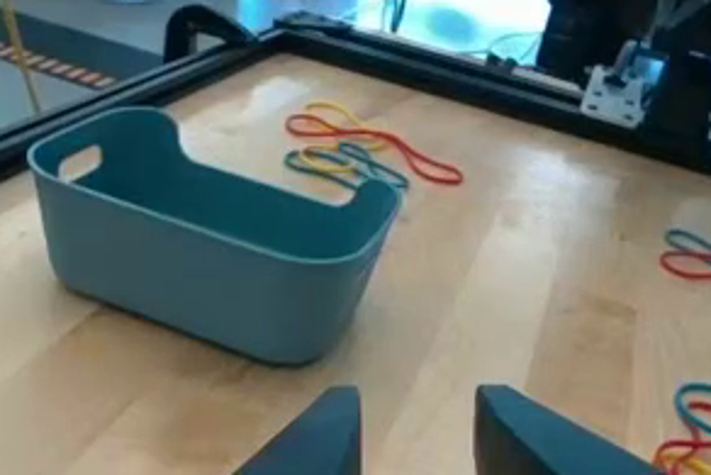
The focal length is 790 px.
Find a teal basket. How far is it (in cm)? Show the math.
Position in the image: (210, 252)
Edges: (36, 179), (365, 286)
Size in the image = √((365 − 36)² + (286 − 179)²) = 346 px
Physical size ≈ 14.1 cm
Depth = focal length × physical size ÷ size in the image = 790 × 14.1 ÷ 346 = 32.2 cm
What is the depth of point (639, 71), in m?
0.71
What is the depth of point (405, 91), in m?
0.72
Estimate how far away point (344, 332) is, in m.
0.37
